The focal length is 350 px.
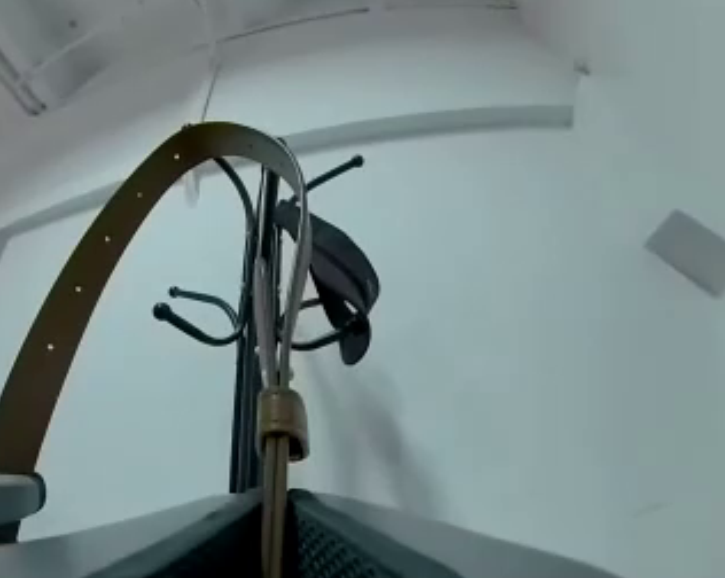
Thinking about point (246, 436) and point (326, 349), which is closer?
point (246, 436)

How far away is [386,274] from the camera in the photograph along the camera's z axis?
77.2cm

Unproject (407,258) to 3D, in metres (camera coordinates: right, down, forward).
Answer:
(0.100, -0.069, 0.788)

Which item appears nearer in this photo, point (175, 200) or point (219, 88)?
point (175, 200)

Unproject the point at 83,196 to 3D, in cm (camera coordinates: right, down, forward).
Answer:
(-95.3, -35.4, 94.9)

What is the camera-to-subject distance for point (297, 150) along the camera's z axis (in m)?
0.990

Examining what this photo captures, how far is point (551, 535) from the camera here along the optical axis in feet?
1.638

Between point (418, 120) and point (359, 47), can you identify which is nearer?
point (418, 120)

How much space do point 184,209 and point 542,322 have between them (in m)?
0.959

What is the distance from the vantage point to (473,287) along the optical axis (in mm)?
743

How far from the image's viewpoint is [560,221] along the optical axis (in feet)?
2.677

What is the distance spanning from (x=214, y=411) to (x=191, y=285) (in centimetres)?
33.2

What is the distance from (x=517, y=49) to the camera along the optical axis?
1.139 metres

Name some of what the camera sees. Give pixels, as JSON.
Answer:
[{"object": "strap", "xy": [276, 491]}]

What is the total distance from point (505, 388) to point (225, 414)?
1.794 ft

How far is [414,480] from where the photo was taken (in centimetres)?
56.6

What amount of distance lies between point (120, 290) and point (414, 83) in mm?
1084

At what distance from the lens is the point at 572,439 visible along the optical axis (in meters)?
0.579
